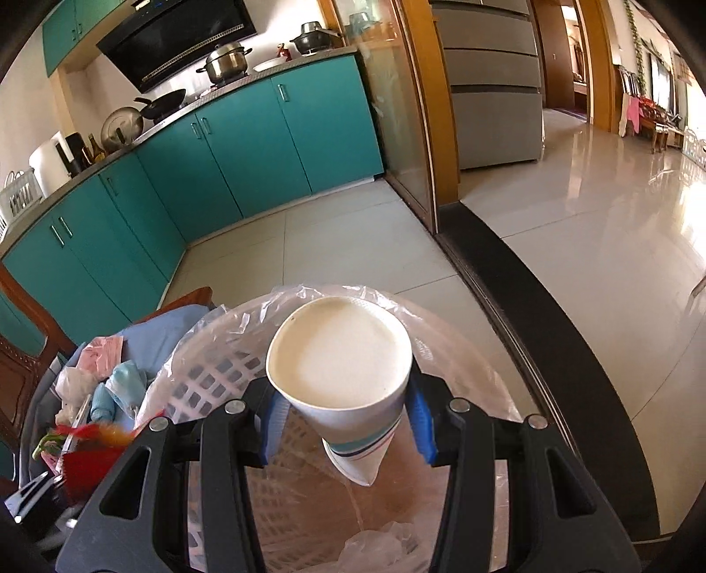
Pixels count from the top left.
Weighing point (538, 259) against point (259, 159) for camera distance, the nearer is point (538, 259).
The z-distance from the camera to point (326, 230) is 125 centimeters.
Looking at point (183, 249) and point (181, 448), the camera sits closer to point (181, 448).
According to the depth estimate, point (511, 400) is 12 centimeters from the camera.
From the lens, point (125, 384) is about 20 centimeters away.
